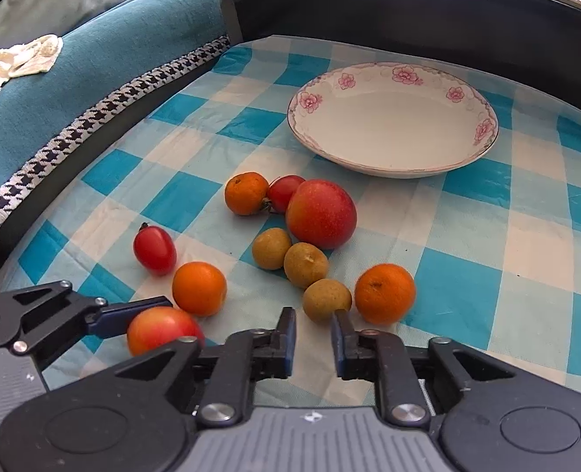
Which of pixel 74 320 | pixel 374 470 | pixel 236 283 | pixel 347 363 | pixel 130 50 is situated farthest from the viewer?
pixel 130 50

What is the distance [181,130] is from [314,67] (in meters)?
0.182

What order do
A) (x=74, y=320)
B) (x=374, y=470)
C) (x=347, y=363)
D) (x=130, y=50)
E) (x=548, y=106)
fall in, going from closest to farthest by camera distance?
1. (x=374, y=470)
2. (x=347, y=363)
3. (x=74, y=320)
4. (x=548, y=106)
5. (x=130, y=50)

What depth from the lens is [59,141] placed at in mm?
262

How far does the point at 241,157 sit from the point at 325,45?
0.198 m

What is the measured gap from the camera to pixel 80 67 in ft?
0.876

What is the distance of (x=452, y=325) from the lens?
165 mm

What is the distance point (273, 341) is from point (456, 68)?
0.341m

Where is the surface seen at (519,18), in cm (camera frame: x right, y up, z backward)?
(22.7, 22.5, -21.1)

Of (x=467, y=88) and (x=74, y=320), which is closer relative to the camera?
(x=74, y=320)

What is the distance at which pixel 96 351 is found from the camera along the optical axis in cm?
19.1

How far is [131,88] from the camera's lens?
12.71 inches

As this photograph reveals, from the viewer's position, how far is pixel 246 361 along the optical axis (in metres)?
0.081

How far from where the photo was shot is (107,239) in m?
0.253

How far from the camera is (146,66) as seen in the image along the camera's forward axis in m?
0.335

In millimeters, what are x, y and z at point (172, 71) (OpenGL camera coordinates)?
(-159, 217, -371)

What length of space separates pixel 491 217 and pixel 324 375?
16.2 cm

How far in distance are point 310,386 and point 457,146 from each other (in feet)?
0.727

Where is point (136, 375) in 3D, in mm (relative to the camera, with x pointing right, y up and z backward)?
(-41, -36, -73)

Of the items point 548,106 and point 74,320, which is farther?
point 548,106

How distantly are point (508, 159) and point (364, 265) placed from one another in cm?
17.4

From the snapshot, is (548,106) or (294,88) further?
(294,88)

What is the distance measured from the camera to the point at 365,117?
0.289 meters
